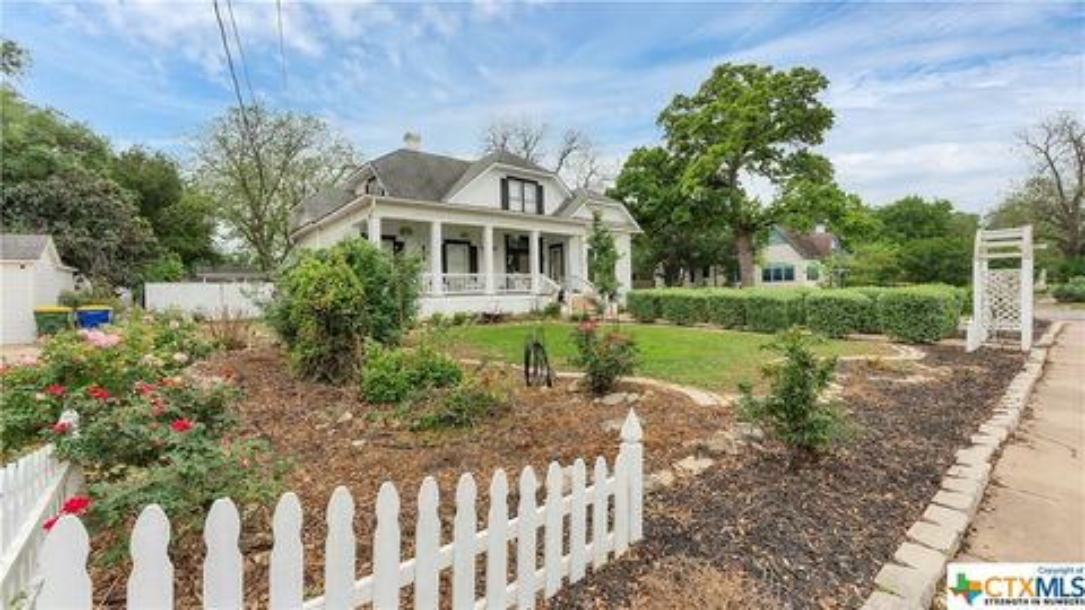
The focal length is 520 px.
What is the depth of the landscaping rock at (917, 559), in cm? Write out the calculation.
Endpoints: (896, 550), (944, 567)
Physical size: about 25.1 cm
Apparent size = sqrt((944 - 896)^2 + (567 - 550)^2) = 51 px
Depth = focal length * physical size / apparent size = 520 * 25.1 / 51 = 255.9 cm
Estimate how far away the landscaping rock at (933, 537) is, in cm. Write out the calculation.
Endpoints: (909, 528), (957, 544)
Physical size: about 27.0 cm
Apparent size = sqrt((957 - 909)^2 + (544 - 528)^2) = 51 px
Depth = focal length * physical size / apparent size = 520 * 27.0 / 51 = 275.3 cm
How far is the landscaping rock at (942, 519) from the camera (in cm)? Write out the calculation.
Endpoints: (923, 511), (967, 524)
Physical size: about 26.3 cm
Apparent size = sqrt((967 - 923)^2 + (524 - 511)^2) = 46 px
Depth = focal length * physical size / apparent size = 520 * 26.3 / 46 = 297.3 cm
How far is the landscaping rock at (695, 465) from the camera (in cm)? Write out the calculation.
Endpoints: (672, 465), (714, 463)
Physical size: about 29.4 cm
Apparent size = sqrt((714 - 672)^2 + (465 - 463)^2) = 42 px
Depth = focal length * physical size / apparent size = 520 * 29.4 / 42 = 364.0 cm
